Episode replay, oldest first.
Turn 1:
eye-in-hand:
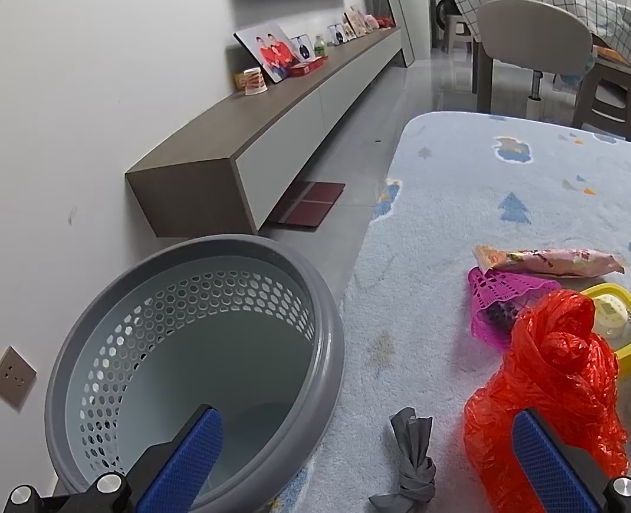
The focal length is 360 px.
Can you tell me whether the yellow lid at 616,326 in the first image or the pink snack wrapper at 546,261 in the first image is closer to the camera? The yellow lid.
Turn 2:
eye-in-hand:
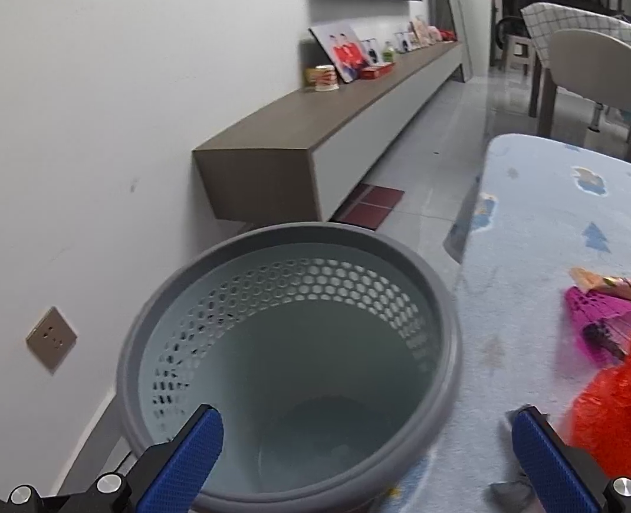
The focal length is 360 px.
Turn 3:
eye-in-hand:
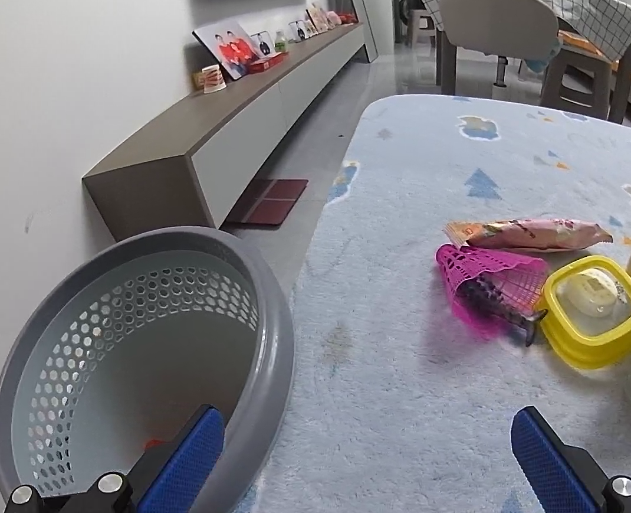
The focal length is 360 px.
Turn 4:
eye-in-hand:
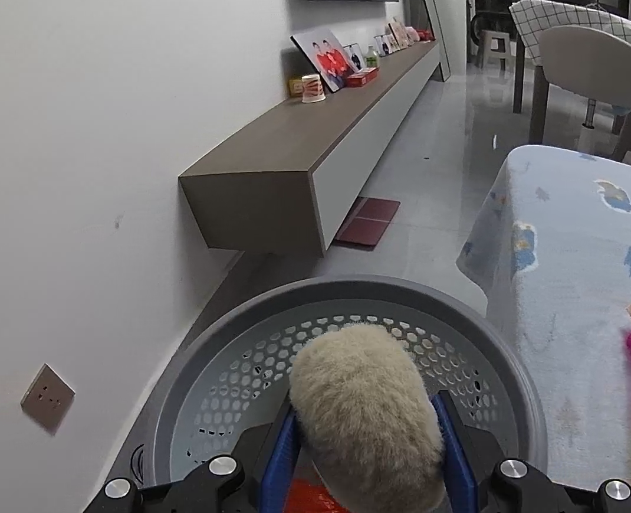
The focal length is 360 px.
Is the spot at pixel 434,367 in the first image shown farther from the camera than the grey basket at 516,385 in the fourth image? Yes.
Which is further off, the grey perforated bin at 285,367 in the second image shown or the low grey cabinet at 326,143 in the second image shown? The low grey cabinet.
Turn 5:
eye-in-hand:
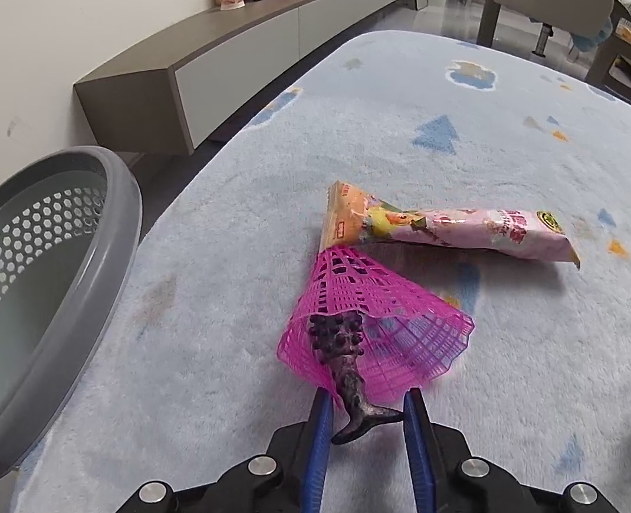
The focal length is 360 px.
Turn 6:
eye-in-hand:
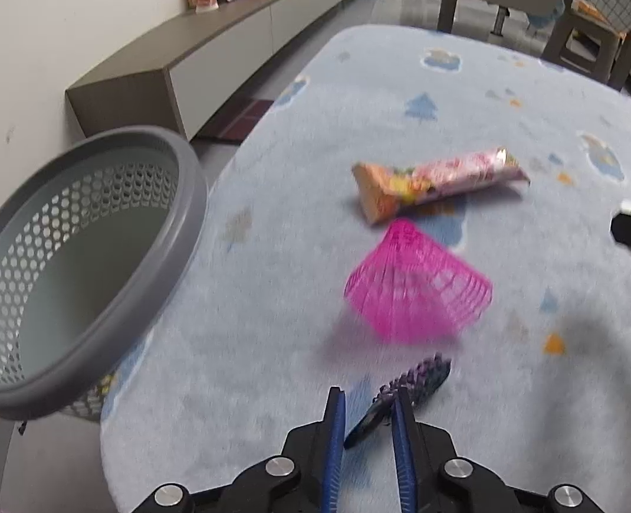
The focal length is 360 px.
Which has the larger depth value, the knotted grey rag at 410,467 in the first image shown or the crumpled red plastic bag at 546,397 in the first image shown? The knotted grey rag.
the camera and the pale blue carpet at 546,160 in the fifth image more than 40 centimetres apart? No.
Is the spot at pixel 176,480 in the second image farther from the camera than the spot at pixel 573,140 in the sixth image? No.
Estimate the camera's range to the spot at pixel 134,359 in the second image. 26.0 centimetres.
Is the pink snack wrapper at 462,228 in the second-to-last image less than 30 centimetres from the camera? Yes.
